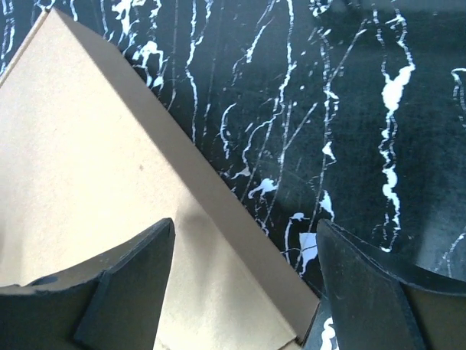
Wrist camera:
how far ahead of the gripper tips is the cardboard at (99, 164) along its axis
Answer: Roughly 1.8 in
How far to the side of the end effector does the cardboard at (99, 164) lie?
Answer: Left by 3.4 in
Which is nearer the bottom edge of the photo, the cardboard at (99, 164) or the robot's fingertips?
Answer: The robot's fingertips
